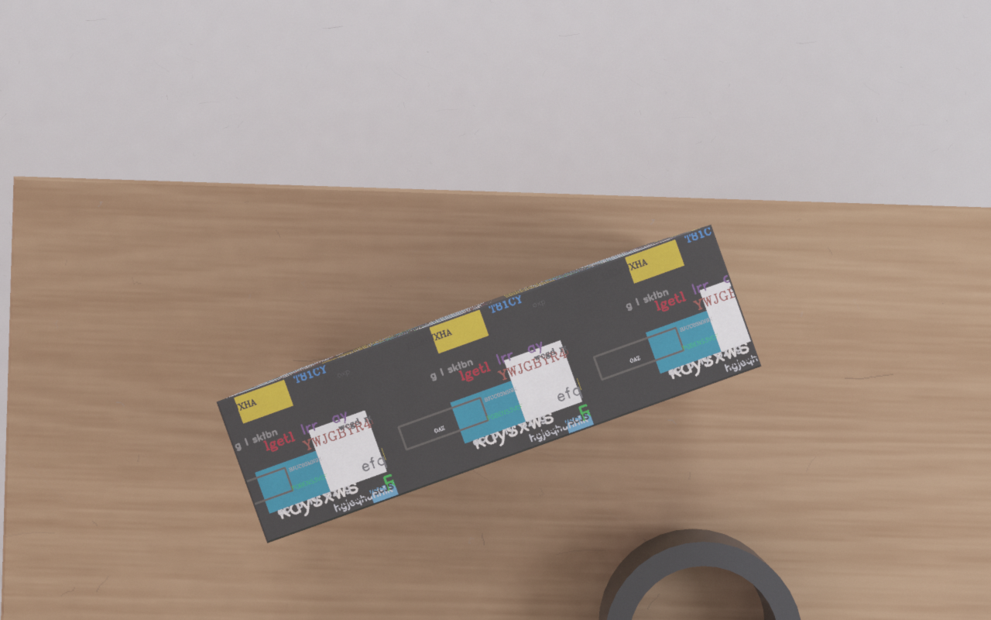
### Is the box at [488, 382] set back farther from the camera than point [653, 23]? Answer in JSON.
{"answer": false}

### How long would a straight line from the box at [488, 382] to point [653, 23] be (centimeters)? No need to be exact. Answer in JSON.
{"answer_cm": 104}

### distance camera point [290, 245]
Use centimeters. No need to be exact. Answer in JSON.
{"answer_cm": 92}

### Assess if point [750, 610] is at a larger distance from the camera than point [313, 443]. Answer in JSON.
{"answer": true}

